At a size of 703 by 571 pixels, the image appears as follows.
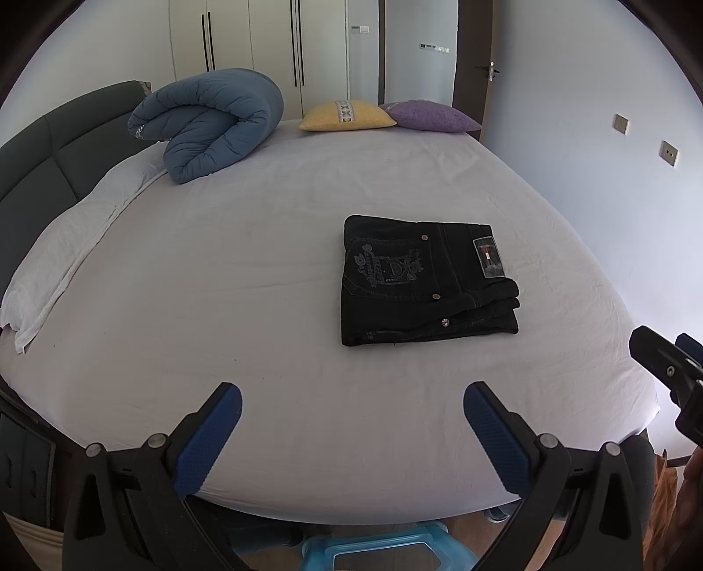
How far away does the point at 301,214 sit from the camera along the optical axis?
1.814ft

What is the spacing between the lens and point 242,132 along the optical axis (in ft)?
2.35

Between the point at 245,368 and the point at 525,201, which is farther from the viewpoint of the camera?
the point at 525,201

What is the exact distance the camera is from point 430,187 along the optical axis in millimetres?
610

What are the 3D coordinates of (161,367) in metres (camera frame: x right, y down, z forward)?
(-0.276, 0.096, 0.309)

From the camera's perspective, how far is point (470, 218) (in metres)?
0.52

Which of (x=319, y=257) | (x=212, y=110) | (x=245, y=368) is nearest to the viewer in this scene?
(x=245, y=368)

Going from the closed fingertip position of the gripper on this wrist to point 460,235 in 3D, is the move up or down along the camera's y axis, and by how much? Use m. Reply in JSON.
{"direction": "up", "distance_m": 0.138}

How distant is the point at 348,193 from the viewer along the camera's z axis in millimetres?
598

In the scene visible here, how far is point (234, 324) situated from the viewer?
0.37 meters

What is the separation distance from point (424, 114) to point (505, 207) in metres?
0.69

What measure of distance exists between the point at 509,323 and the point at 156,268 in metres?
0.65

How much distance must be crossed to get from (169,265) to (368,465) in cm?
51.2

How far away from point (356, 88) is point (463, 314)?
93.02 inches

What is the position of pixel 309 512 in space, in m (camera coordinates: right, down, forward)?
(-0.045, 0.217, 0.212)

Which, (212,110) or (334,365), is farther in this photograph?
(212,110)

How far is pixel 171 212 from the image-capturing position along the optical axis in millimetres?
611

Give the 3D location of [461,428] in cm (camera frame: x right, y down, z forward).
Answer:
(12.4, 14.8, 27.0)

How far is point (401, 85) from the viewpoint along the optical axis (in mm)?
2047

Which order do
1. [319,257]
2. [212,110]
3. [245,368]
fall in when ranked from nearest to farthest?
[245,368]
[319,257]
[212,110]

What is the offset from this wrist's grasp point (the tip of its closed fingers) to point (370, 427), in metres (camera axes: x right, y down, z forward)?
(0.018, 0.103, 0.143)

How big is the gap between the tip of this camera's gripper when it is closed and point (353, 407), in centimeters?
18.0

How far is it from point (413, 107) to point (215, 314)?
3.711 ft

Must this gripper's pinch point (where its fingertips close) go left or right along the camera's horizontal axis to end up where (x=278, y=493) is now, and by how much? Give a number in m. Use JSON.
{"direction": "left", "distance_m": 0.077}

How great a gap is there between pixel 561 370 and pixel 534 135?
5.262 feet

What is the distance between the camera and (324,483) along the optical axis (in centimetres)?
22.9

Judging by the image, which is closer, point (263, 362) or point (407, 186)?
point (263, 362)
